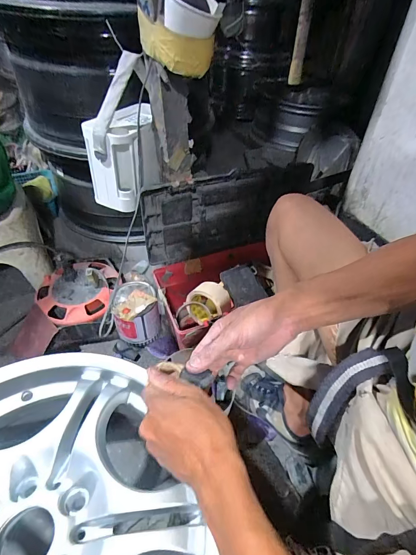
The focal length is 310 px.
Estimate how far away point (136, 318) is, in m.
0.689
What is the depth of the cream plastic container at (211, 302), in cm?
74.5
